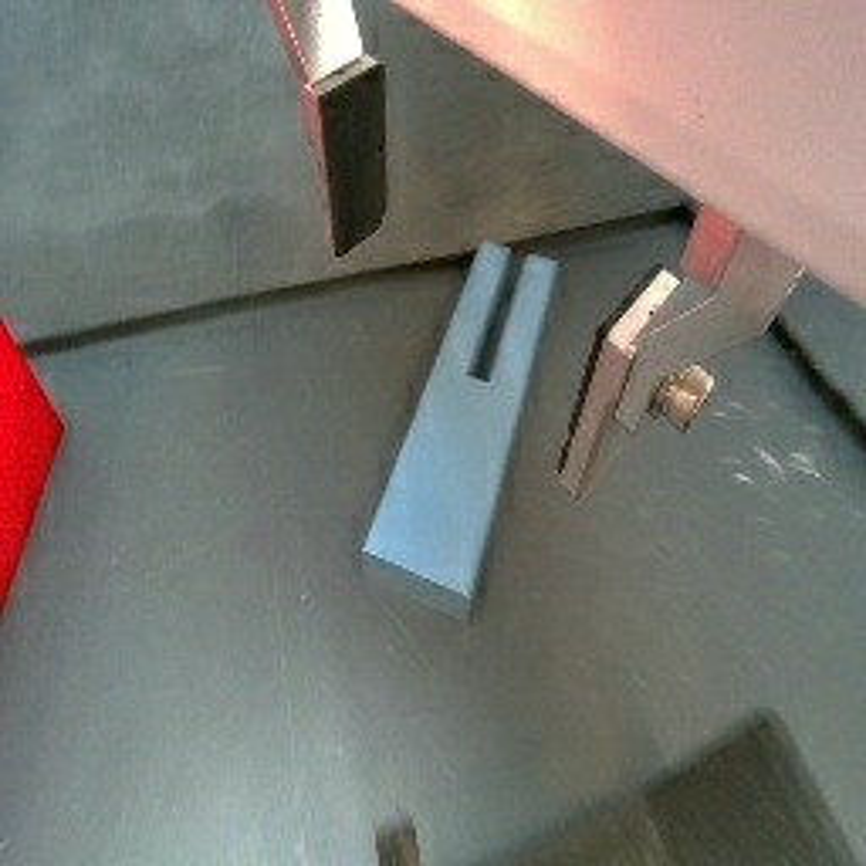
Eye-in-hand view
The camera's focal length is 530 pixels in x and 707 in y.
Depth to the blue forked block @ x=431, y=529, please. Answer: Around 19.0 centimeters.
